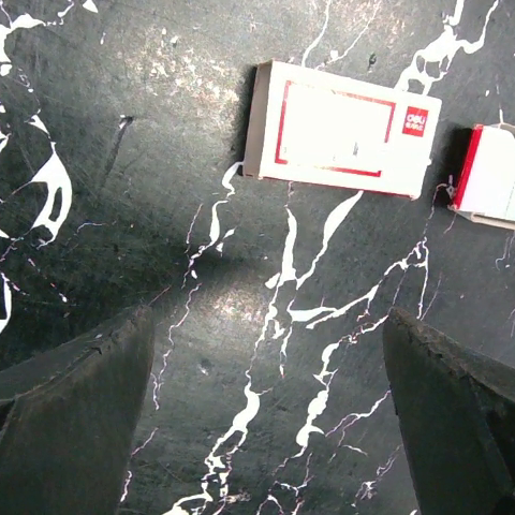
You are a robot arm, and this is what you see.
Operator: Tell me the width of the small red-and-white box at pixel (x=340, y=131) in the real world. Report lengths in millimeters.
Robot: roughly 36 millimeters
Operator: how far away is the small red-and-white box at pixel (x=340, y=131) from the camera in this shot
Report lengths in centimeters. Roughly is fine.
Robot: roughly 16 centimeters
